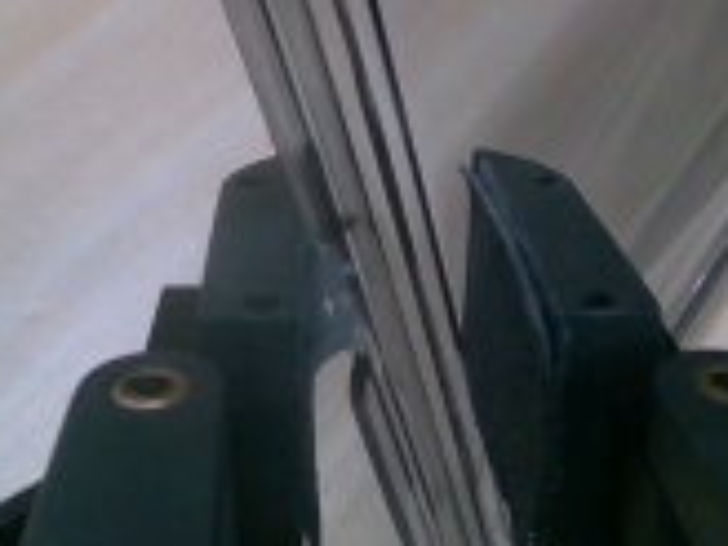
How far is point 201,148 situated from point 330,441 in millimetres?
67

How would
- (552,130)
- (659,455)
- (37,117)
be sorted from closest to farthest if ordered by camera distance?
1. (659,455)
2. (37,117)
3. (552,130)

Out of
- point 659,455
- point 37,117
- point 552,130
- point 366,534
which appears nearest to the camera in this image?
point 659,455

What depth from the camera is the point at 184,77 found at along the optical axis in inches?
8.29

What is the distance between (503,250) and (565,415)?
1.8cm

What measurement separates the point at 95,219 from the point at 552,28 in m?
0.124

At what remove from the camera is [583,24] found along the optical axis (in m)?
0.244

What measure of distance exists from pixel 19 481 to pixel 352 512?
59 millimetres

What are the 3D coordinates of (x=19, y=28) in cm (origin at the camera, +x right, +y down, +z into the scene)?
(-7.7, -5.4, 20.7)

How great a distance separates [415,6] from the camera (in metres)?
0.234

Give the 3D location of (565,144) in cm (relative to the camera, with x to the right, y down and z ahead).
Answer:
(4.6, -3.0, 22.5)

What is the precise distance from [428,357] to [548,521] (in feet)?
0.067

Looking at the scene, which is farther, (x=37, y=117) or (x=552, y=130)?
(x=552, y=130)

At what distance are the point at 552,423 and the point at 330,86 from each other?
0.033m

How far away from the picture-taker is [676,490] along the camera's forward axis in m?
0.071

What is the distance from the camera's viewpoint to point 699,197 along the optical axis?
22.7 cm

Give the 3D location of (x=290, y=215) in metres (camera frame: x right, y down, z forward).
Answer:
(-0.007, -0.006, 0.093)

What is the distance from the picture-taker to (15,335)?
17.8 centimetres

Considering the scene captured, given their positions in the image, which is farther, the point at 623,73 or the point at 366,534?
the point at 623,73

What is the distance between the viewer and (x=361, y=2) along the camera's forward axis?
2.98 inches

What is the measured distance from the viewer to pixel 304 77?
0.255 feet

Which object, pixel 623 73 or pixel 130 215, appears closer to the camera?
pixel 130 215

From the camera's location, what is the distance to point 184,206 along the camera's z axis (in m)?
0.197
